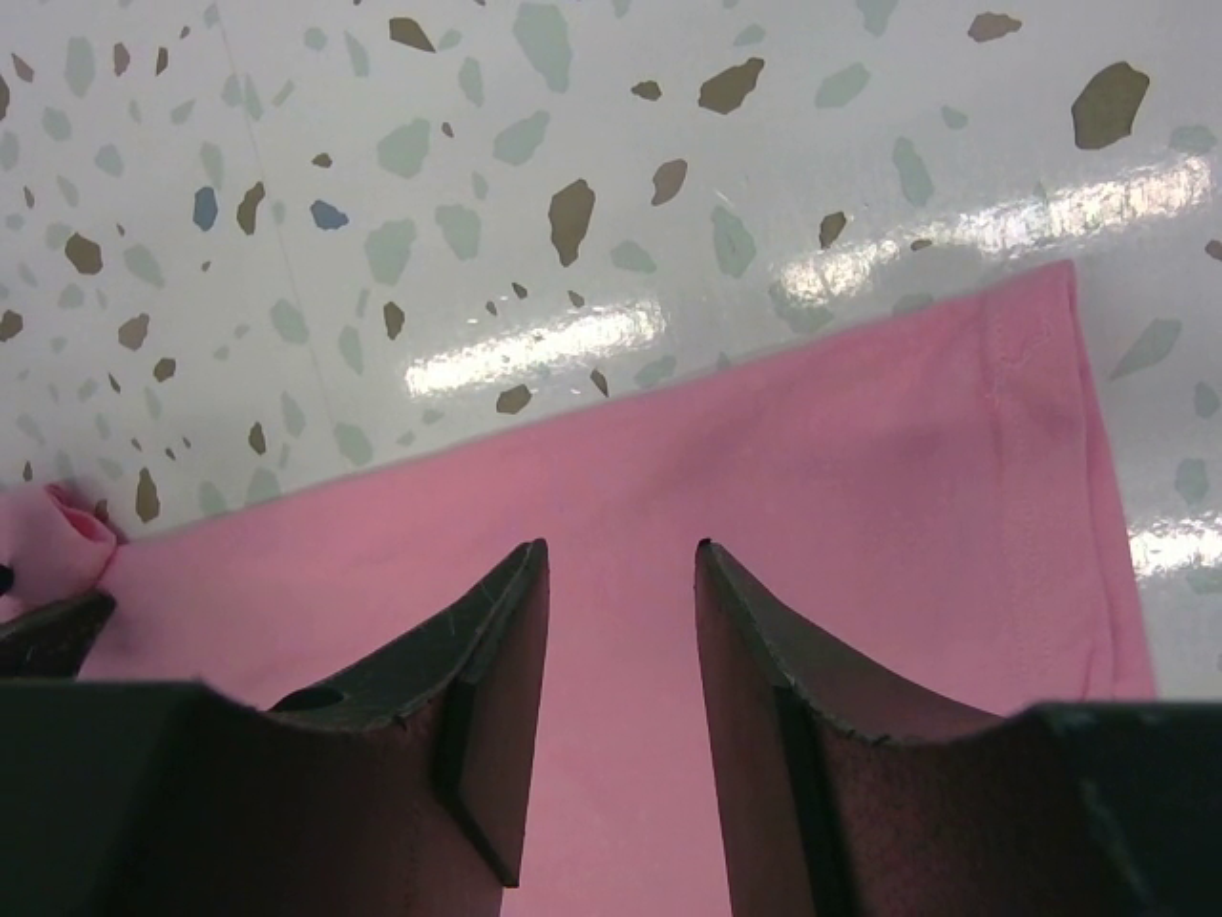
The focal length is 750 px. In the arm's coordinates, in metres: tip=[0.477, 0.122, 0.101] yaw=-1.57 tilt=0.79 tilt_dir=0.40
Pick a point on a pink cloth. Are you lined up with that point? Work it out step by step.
Pink cloth: at (905, 472)
Where the gripper would land if lowered straight down: (725, 486)
Error right in the picture ≈ 0.052 m
Error up in the picture ≈ 0.008 m
Picture right, in the arm's axes = (cos(yaw), sin(yaw)) = (cos(-1.57), sin(-1.57)) = (0.001, -1.000)
Picture up, in the arm's axes = (-sin(yaw), cos(yaw)) = (1.000, 0.001)
Move = error right · picture right + error up · picture up = 0.052 · (0.001, -1.000) + 0.008 · (1.000, 0.001) = (0.008, -0.052) m
Goal = tip + move = (0.477, 0.122) + (0.008, -0.052) = (0.485, 0.070) m
Length of the move = √(0.008² + (-0.052)²) = 0.053 m
Lined up (within 0.02 m)? 0.053 ≥ 0.02, so no
